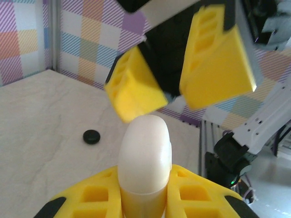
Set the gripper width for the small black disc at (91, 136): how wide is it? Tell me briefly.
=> The small black disc at (91, 136) is approximately 4.7 centimetres in width.
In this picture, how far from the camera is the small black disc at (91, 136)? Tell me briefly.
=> The small black disc at (91, 136) lies at roughly 50.3 centimetres from the camera.
